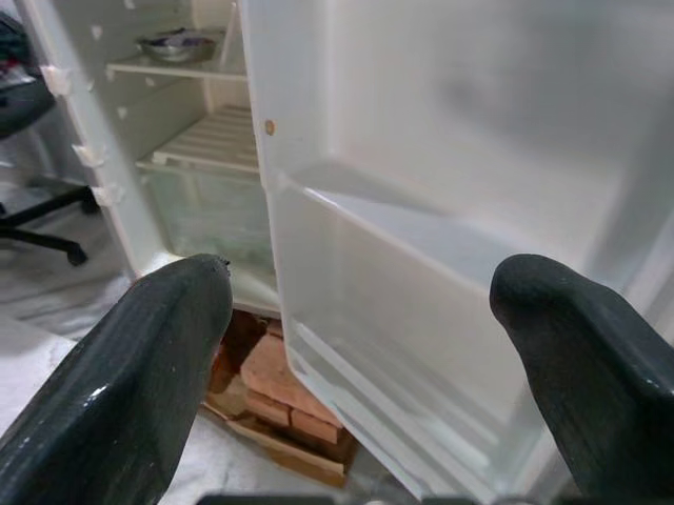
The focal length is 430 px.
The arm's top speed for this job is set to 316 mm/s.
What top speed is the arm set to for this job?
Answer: The arm's top speed is set to 316 mm/s.
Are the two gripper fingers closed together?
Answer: No, the two gripper fingers are spread apart.
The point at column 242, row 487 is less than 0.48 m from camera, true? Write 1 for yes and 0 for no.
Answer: 0
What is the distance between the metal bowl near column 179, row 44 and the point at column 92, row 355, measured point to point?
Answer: 0.714 m
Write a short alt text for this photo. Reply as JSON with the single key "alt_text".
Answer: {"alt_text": "Two dark gripper fingers in front of a white appliance with its door open and shelves inside"}
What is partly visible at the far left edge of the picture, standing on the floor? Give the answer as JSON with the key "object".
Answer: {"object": "office chair with a black wheeled base"}
